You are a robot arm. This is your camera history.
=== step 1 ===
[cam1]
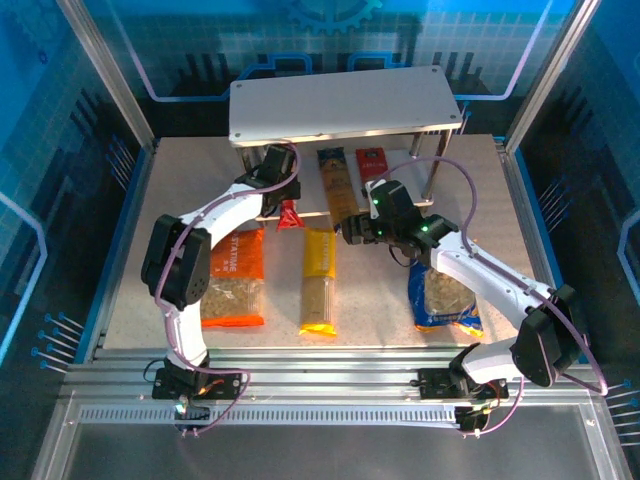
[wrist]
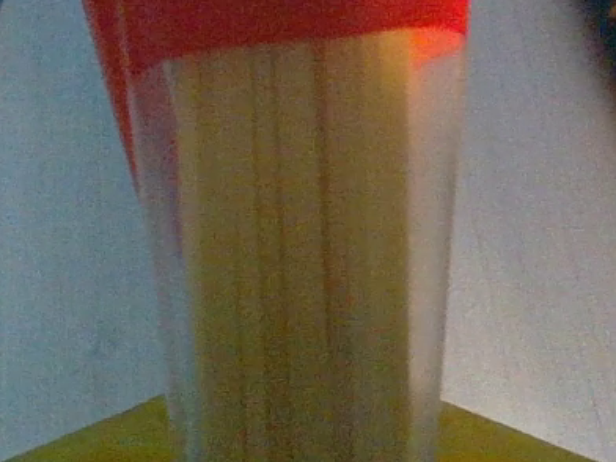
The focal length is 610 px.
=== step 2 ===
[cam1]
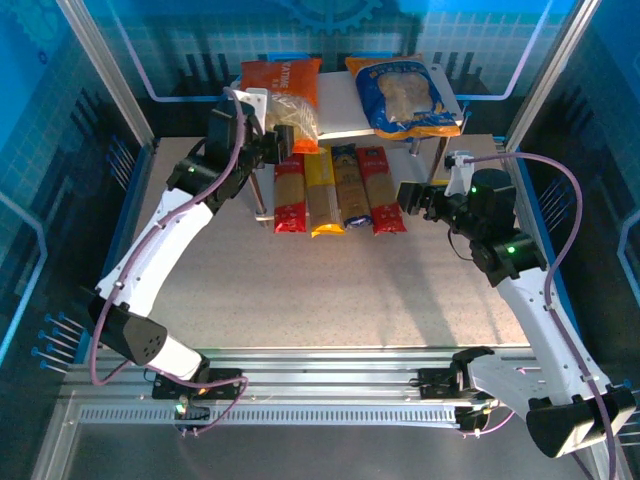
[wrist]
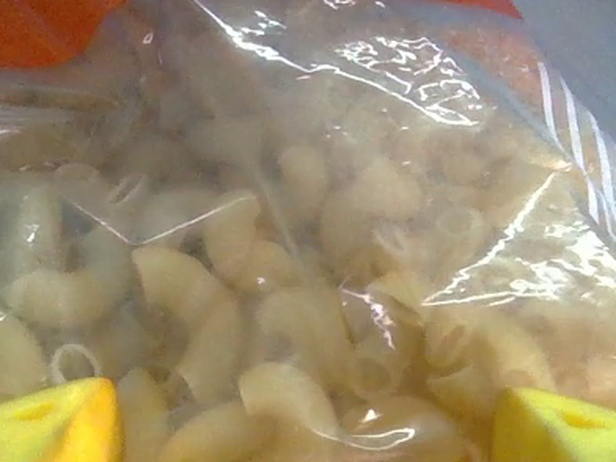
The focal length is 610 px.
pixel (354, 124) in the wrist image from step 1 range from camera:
5.1 centimeters
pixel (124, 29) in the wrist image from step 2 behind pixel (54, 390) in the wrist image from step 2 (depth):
3.2 centimeters
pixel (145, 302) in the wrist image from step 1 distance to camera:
14.3 centimeters
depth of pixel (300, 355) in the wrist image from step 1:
5.4 centimeters
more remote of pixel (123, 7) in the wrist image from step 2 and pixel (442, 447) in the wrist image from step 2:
pixel (123, 7) in the wrist image from step 2
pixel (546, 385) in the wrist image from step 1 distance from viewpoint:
14.7 centimeters
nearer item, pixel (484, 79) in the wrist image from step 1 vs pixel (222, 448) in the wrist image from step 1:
pixel (222, 448) in the wrist image from step 1
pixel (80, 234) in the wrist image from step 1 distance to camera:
14.4 centimeters
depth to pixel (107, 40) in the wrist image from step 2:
11.9 centimeters
